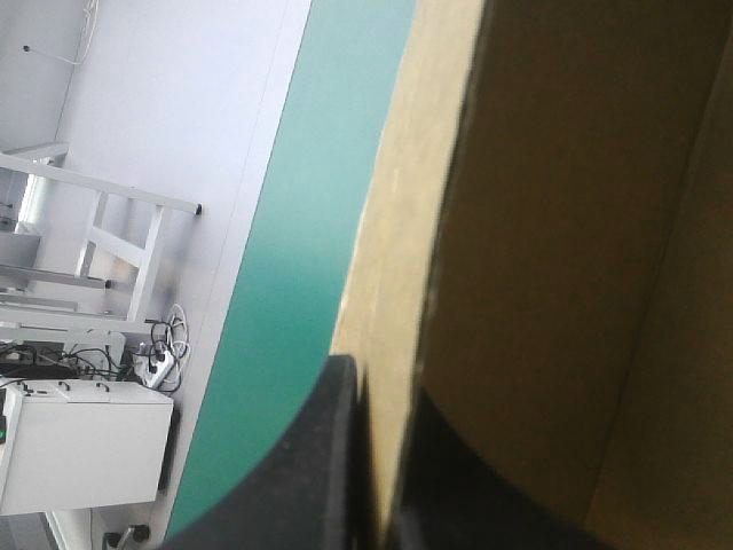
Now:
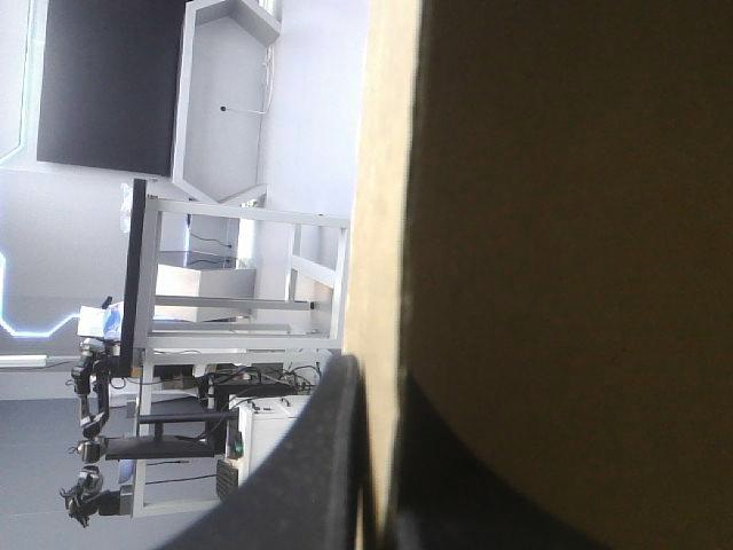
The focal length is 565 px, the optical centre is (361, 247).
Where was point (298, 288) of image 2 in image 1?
[94, 263]
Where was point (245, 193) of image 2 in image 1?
[40, 148]
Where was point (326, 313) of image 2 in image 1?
[125, 294]
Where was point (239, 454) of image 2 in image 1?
[1, 440]
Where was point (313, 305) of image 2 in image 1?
[109, 283]
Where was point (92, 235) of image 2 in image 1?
out of view
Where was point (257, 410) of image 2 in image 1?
[29, 393]
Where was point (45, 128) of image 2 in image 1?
out of view
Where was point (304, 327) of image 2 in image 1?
[95, 306]
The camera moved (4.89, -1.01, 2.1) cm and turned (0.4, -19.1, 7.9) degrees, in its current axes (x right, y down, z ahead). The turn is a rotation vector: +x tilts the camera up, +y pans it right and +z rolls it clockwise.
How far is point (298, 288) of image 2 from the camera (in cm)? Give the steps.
In image 1: (94, 263)
Lens distortion: small
Without the rotation = (94, 263) rotated by (-0.4, 19.1, -7.9) degrees = (304, 286)
Disparity in x = 304 - 298 = 6 px, too small to triangulate
Depth ≈ 378.4 cm
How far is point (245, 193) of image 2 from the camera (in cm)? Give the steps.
In image 1: (40, 148)
Lens distortion: small
Without the rotation = (40, 148) rotated by (-0.4, 19.1, -7.9) degrees = (247, 191)
Disparity in x = 247 - 245 = 2 px, too small to triangulate
Depth ≈ 535.3 cm
